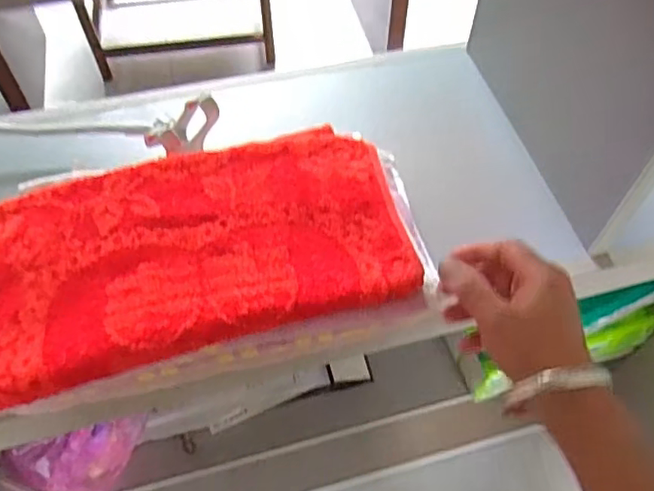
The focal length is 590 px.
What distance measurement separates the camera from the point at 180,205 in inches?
18.74

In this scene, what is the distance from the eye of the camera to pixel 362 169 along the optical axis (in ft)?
1.644

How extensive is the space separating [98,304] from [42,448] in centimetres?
33.4

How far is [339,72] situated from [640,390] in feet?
2.226

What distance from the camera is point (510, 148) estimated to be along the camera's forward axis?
26.71 inches

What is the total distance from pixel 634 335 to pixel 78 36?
6.590 feet

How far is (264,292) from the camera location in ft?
1.410

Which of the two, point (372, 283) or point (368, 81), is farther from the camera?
point (368, 81)

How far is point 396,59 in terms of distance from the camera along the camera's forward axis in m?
0.724

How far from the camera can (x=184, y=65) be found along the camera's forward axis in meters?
2.159

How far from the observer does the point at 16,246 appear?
0.467 metres

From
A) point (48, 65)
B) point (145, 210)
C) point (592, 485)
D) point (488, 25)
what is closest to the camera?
point (592, 485)

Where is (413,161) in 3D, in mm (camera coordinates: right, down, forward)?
(109, -106, 740)

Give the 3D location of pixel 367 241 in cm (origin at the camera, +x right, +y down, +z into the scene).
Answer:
(3.2, -0.3, 46.9)

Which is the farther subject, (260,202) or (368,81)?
(368,81)

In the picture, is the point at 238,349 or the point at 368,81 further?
the point at 368,81

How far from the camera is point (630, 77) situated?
46.3 centimetres

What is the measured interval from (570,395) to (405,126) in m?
0.459

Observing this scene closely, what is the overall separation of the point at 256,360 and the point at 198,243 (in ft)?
0.341

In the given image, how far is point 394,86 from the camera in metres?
0.729

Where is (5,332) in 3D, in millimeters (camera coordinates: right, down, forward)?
(-228, 62, 430)

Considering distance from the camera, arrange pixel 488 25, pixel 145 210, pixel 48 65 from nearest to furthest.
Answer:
pixel 145 210 < pixel 488 25 < pixel 48 65

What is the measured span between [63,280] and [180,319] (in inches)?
4.15
